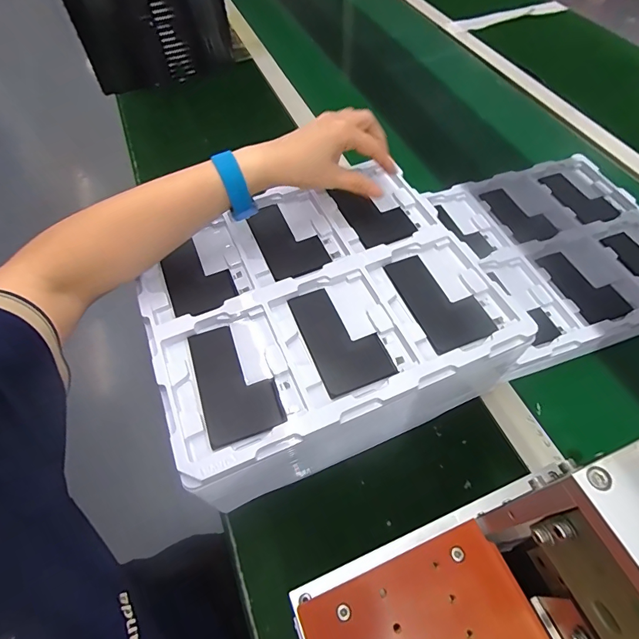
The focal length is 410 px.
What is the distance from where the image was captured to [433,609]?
0.857 ft

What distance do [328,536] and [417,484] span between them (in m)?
0.101

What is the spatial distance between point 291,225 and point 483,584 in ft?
1.169

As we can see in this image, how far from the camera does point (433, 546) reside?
0.915ft

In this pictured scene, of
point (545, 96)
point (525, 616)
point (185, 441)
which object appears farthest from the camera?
point (545, 96)

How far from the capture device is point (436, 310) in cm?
37.7

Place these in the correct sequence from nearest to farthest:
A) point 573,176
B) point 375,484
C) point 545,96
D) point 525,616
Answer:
point 525,616 → point 375,484 → point 573,176 → point 545,96

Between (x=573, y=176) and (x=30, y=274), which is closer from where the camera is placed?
(x=30, y=274)

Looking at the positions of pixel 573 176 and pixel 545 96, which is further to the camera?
pixel 545 96

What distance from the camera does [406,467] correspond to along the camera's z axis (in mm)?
418

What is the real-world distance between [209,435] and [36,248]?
0.207 meters

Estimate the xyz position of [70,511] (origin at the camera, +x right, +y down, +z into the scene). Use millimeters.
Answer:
(-162, 125, 264)

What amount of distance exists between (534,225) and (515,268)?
0.088 meters

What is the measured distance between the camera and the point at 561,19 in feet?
3.102

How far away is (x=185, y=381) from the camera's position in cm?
34.8

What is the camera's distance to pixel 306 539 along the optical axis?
386 millimetres

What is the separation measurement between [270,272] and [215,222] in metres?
0.095

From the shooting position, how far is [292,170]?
1.231 ft

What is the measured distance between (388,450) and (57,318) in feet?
1.095

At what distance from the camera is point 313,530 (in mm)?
389

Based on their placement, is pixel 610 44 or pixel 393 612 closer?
pixel 393 612

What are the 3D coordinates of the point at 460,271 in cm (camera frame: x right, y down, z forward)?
(13.9, -4.8, 39.9)

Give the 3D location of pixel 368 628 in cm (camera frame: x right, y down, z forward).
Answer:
(3.1, 19.6, 25.7)
